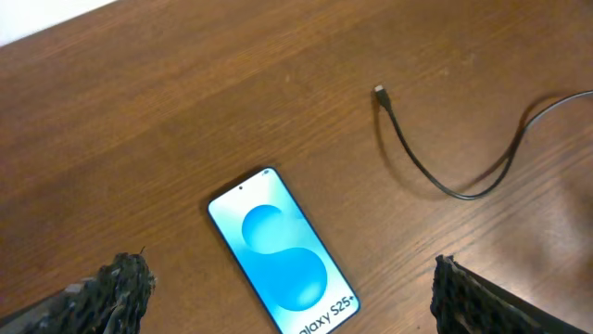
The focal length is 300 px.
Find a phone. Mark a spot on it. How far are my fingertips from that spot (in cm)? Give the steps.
Where the fingertips would meet: at (293, 274), depth ≈ 9.5 cm
Phone: at (299, 283), depth ≈ 27.4 cm
Ahead = object depth - fingertip depth = 27.4 - 9.5 = 17.9 cm
Right of the fingertips ≈ 0.3 cm
Down from the fingertips ≈ 7.2 cm
Distance = sqrt(ahead^2 + right^2 + down^2) = sqrt(17.9^2 + 0.3^2 + 7.2^2) = 19.3 cm
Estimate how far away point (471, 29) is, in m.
0.37
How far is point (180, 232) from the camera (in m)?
0.28
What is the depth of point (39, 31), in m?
0.31
